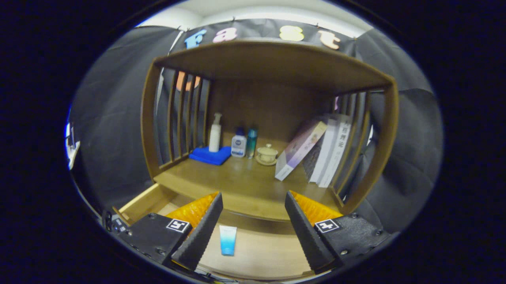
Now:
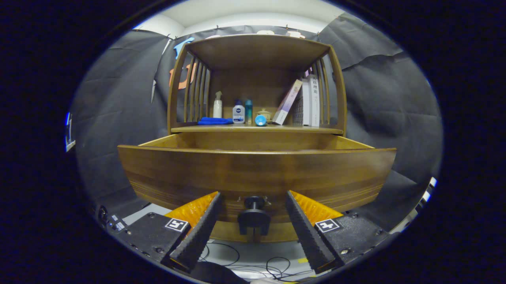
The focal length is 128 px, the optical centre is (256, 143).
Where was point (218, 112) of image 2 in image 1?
[216, 140]
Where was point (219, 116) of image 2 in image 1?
[216, 145]
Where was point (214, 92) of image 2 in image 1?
[213, 111]
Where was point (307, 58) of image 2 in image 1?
[346, 85]
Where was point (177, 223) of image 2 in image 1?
on the gripper
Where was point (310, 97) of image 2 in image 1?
[330, 150]
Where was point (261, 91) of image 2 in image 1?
[272, 118]
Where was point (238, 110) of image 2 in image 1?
[237, 142]
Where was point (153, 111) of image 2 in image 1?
[159, 111]
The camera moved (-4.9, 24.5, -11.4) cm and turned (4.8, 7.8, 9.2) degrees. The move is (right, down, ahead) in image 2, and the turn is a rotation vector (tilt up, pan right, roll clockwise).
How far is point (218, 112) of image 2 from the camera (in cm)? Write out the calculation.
Match in image 1: (216, 140)
Lens distortion: too large to triangulate
Depth ≈ 61.0 cm
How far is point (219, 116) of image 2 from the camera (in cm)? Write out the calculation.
Match in image 1: (216, 145)
Lens distortion: too large to triangulate
Depth ≈ 61.2 cm
